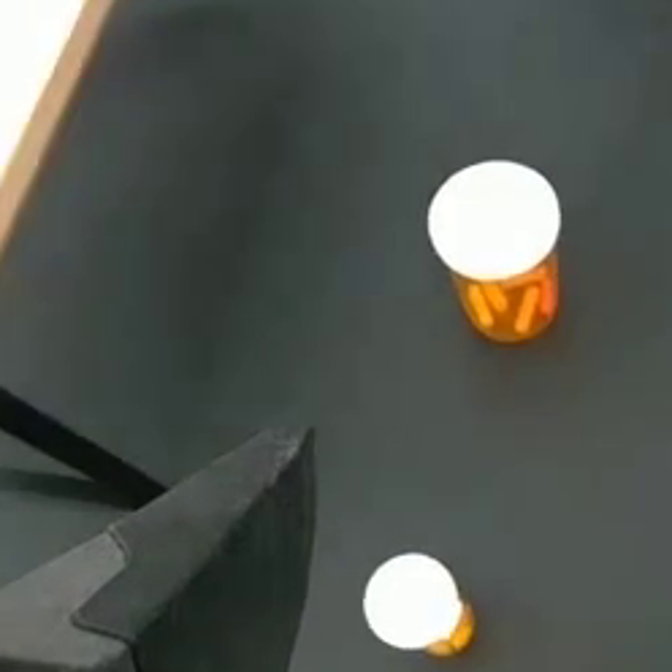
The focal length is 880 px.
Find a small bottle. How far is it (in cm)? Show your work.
Pixel: (421, 602)
Edges: (364, 604), (470, 604)
Size in the image = 470 - 364 = 106 px
Physical size: about 3.3 cm
Depth = focal length * physical size / size in the image = 880 * 3.3 / 106 = 27.4 cm
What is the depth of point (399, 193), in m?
0.403
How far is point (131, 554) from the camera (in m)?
0.071
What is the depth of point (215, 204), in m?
0.420
